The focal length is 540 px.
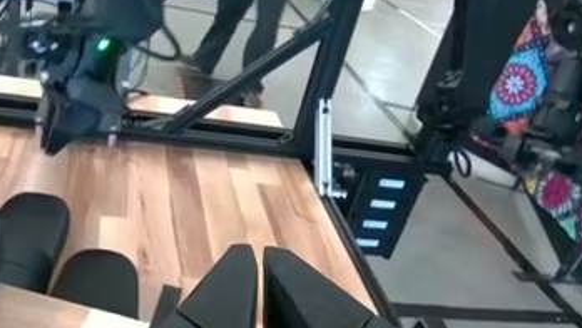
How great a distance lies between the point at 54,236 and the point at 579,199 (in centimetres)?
237.3

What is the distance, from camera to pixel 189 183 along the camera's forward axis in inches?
29.39

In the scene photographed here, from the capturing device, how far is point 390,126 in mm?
3045

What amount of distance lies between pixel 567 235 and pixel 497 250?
10.99 inches

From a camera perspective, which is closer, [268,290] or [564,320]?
[268,290]

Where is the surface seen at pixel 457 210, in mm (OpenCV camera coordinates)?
(792, 225, 2748)

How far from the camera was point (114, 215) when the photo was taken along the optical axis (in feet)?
2.093

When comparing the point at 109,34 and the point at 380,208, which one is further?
the point at 380,208

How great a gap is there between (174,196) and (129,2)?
25.9 centimetres

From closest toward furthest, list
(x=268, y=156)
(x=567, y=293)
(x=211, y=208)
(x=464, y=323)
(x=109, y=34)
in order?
(x=109, y=34), (x=211, y=208), (x=268, y=156), (x=464, y=323), (x=567, y=293)

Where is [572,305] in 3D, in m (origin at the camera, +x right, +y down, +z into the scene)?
(1.101, 0.560, 2.280)

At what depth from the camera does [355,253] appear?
2.327ft

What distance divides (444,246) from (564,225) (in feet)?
1.726

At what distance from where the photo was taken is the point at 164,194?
0.704m

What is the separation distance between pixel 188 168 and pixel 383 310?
0.339 metres

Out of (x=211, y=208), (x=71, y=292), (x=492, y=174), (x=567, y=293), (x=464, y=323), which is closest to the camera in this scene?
(x=71, y=292)

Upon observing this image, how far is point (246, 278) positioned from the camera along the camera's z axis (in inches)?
3.37

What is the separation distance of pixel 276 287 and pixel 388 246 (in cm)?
95.4

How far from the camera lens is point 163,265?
0.584m

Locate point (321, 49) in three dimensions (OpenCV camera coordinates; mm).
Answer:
(42, -168, 815)

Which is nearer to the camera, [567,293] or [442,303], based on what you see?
[442,303]

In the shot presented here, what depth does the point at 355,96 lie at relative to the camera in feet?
10.981

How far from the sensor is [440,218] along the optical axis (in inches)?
103.89
